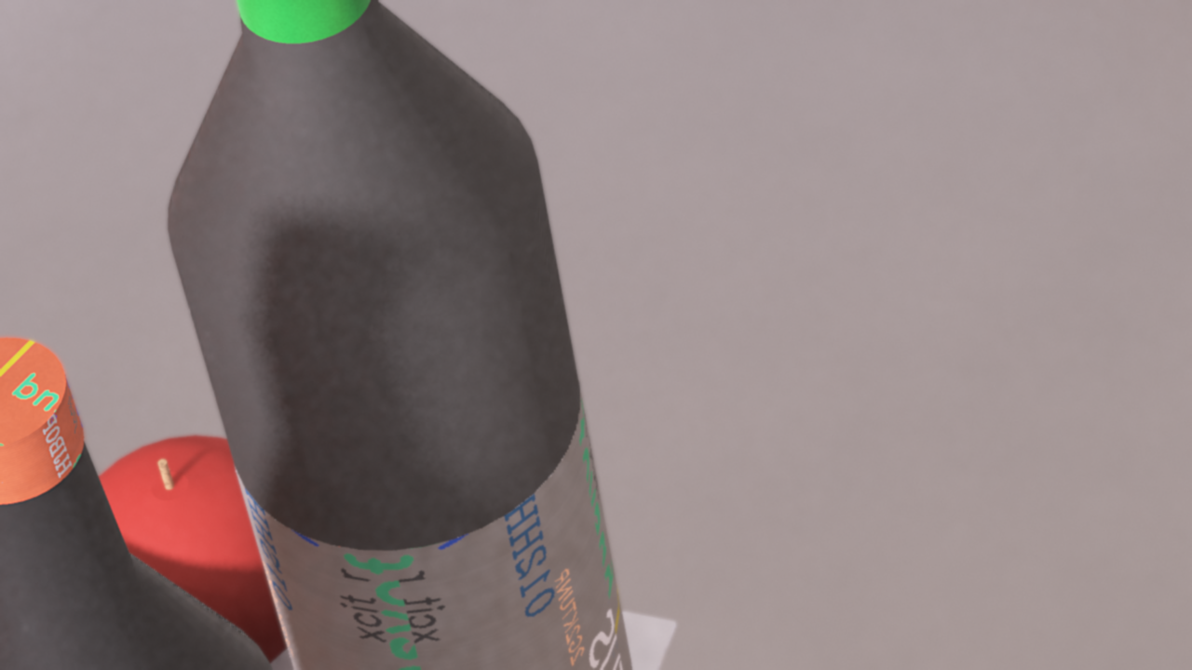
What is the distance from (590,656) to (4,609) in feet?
0.732

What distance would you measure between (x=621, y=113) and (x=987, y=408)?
0.303m

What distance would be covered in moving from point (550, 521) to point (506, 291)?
0.082 m

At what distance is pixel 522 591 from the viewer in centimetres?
93.0

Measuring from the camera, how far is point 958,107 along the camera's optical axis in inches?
81.29

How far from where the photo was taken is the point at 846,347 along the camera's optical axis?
1955mm

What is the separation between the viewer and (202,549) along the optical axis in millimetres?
1035

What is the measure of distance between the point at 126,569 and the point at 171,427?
118.9cm

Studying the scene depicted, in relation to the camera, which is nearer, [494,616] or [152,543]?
[494,616]

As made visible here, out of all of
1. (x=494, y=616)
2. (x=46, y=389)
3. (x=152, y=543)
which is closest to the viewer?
(x=46, y=389)

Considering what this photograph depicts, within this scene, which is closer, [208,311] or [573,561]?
[208,311]

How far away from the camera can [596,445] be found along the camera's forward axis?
193.0cm

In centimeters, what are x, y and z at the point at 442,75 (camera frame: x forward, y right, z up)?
(85.2, -3.5, 5.9)

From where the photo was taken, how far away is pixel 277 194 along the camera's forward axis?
0.840 meters

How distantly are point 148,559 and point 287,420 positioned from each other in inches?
6.79

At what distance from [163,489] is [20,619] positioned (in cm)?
26.1

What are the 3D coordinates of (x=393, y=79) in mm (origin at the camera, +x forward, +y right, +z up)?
(836, -45, 57)

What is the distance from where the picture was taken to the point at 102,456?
1966mm

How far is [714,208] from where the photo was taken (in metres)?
2.035

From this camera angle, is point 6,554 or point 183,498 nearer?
point 6,554

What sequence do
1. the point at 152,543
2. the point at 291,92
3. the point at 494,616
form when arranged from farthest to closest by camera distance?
the point at 152,543, the point at 494,616, the point at 291,92

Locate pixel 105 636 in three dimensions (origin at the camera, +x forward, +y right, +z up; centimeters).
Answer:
(79.2, -10.3, -6.3)

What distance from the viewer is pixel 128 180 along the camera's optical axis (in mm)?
2105
